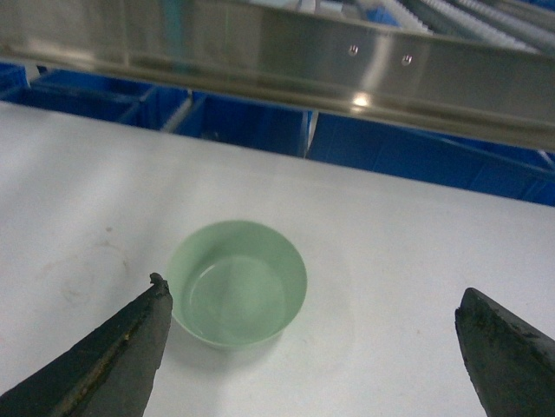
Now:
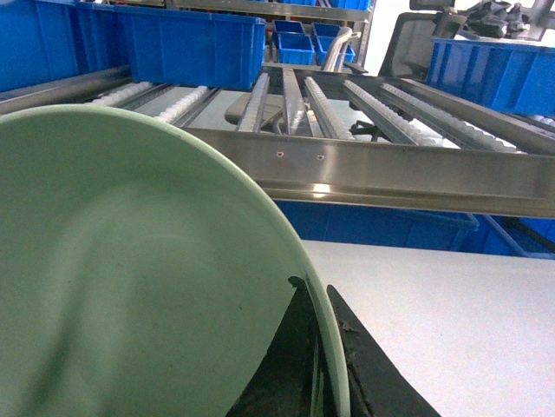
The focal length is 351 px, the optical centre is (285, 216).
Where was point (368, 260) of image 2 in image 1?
[438, 201]
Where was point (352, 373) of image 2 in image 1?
on the gripper
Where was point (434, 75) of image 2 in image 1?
out of view
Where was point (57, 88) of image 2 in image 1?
out of view
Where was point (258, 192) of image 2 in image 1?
moved
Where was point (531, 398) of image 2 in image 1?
out of view
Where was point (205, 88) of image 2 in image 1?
out of view
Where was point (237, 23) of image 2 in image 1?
out of view
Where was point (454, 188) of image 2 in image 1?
out of view
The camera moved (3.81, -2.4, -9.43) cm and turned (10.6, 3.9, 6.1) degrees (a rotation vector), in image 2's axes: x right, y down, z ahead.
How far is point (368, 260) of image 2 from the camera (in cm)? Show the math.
Match in image 1: (438, 201)
Lens distortion: small
Corrected for the turn = (438, 201) rotated by (-10.6, -3.9, -6.1) degrees = (412, 251)
Shift in x = 412 - 368 = 44 px
Pixels from centre = 412 - 285 = 127 px
Depth = (focal length · move right - pixels from centre · move ahead) / shift = (351 · 3.81 - 127 · (-9.43)) / 44 = (1337.31 - (-1197.61)) / 44 = 2534.92 / 44 = 57.6 cm
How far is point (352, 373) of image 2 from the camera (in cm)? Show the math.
Match in image 1: it moves with the camera, so can't triangulate
Estimated depth ≈ 6.8 cm
